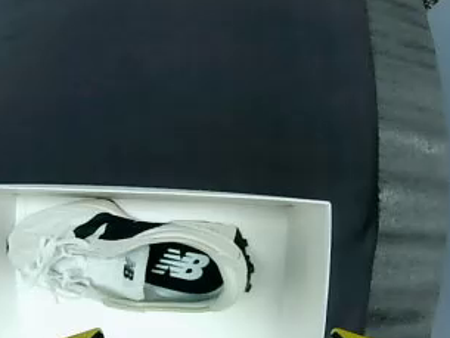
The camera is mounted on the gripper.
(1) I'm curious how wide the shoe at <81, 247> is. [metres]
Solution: I'd put it at 0.090m.
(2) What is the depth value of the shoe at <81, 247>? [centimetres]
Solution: The camera is 28.8cm from the shoe at <81, 247>.
